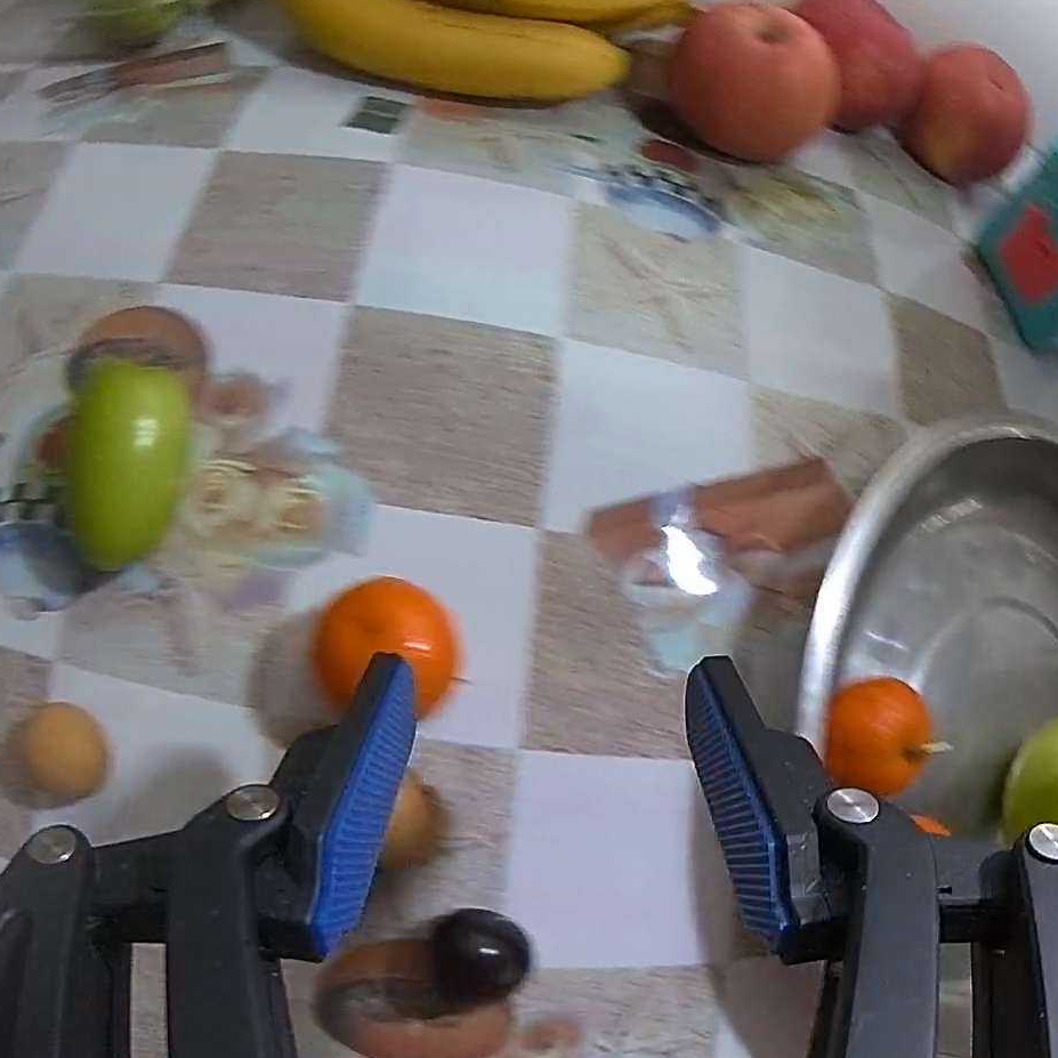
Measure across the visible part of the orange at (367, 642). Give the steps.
True span ≈ 3.4 cm
Opposite edges: (315, 635), (459, 655)
Span in the image = √((459 - 315)² + (655 - 635)²) = 145 px
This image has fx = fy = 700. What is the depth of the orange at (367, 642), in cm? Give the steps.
Depth = focal length · true span / span in the image = 700 · 3.4 / 145 = 16.4 cm
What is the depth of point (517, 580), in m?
0.192
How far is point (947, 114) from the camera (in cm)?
27.7
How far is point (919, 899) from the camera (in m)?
0.057
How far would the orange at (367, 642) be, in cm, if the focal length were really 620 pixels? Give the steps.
Depth = focal length · true span / span in the image = 620 · 3.4 / 145 = 14.5 cm
